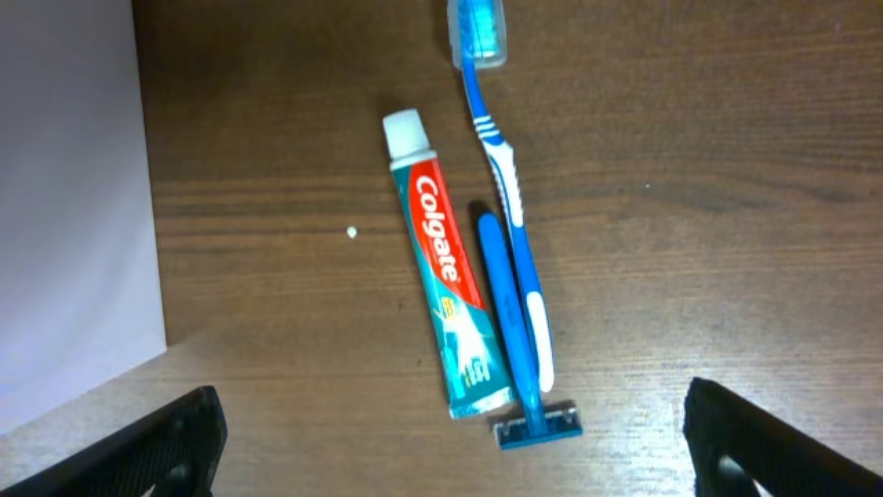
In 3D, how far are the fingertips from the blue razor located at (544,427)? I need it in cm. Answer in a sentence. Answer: Distance from the claw tips to the blue razor located at (544,427) is estimated at 14.1 cm.
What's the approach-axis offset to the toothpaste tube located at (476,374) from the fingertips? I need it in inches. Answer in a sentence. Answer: In the pointing direction, the distance still to close between the jaws and the toothpaste tube located at (476,374) is 3.7 in.
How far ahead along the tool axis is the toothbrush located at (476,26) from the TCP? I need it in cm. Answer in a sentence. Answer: Depth-wise, along the approach, the toothbrush located at (476,26) lies in front of the fingers by 14.1 cm.
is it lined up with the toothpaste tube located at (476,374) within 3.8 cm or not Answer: Nope
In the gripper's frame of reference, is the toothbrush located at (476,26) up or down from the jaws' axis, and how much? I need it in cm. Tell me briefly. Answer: The gripper should go 7.7 cm up.
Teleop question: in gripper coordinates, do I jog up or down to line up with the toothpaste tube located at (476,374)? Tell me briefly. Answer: It's down.
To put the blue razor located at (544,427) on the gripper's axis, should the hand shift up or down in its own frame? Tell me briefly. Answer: Go down.
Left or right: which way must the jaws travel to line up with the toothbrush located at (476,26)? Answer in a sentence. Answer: To grasp the toothbrush located at (476,26), the jaws have to slide right.
